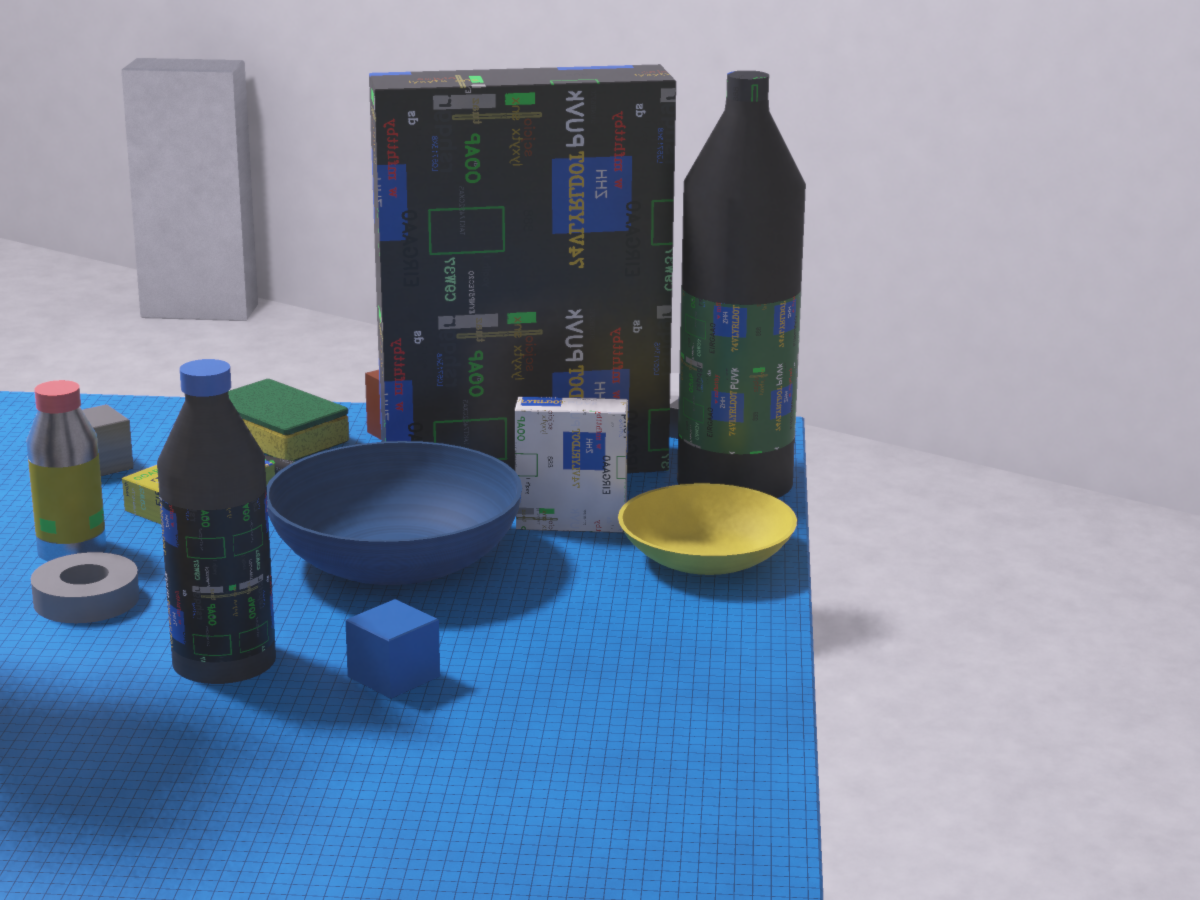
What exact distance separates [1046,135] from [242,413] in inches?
91.10

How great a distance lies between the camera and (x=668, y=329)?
63.25 inches

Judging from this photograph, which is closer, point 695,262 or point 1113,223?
point 695,262

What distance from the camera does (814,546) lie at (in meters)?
3.613

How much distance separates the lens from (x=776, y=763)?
48.91 inches

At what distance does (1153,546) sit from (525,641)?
2444mm

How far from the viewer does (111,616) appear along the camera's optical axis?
1411 mm

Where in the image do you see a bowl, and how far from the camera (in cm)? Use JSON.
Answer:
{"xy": [393, 509], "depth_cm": 154.8}

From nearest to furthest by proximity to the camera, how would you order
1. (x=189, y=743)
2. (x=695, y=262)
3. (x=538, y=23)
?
(x=189, y=743) → (x=695, y=262) → (x=538, y=23)

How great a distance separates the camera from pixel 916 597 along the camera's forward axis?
3434mm

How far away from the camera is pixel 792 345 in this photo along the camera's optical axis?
156.7 cm

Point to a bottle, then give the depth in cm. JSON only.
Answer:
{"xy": [741, 299], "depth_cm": 153.2}

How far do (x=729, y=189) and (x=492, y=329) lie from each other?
208 millimetres

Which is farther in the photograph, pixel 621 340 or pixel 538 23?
pixel 538 23

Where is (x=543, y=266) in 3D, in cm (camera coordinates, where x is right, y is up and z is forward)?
(-4.1, 13.4, 157.1)

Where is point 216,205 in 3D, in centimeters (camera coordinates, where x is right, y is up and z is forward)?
(-82.0, 52.3, 459.5)

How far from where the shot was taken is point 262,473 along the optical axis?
1303 millimetres

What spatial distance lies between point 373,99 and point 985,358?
2.512 m

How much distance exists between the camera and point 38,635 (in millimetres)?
1387
